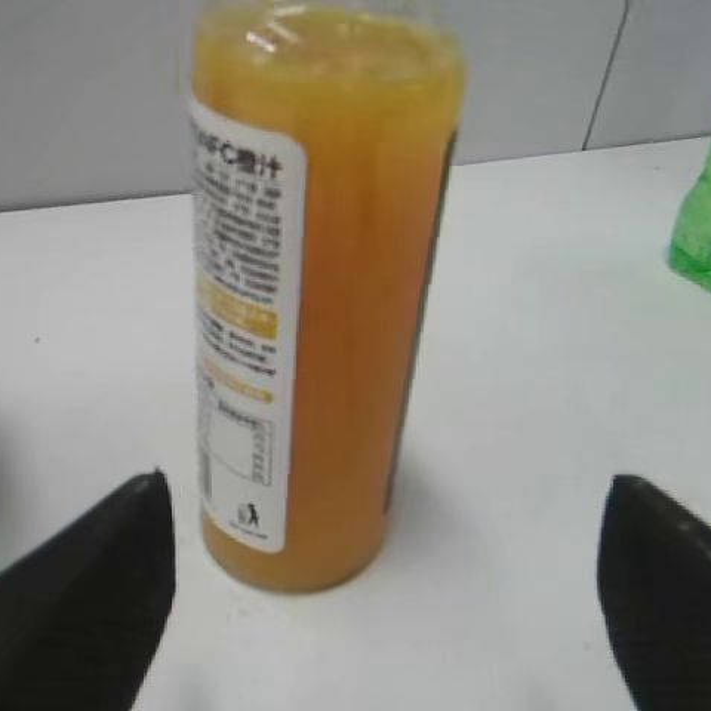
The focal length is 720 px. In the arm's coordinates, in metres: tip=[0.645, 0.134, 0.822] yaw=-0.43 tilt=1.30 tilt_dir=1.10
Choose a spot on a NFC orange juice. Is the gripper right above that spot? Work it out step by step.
NFC orange juice: at (328, 110)
Going straight down, the gripper lands: below the image
Error right in the image ~ -0.019 m
Error up in the image ~ 0.048 m
Image right, in the arm's axes = (cos(yaw), sin(yaw)) = (cos(-0.43), sin(-0.43)) = (0.909, -0.417)
Image up, in the arm's axes = (-sin(yaw), cos(yaw)) = (0.417, 0.909)
Move = error right * image right + error up * image up = -0.019 * (0.909, -0.417) + 0.048 * (0.417, 0.909) = (0.003, 0.052) m
New position = tip + move = (0.645, 0.134) + (0.003, 0.052) = (0.648, 0.186) m
Length of the move = sqrt(0.003**2 + 0.052**2) = 0.052 m
Lined up (within 0.02 m)? 0.052 >= 0.02, so no
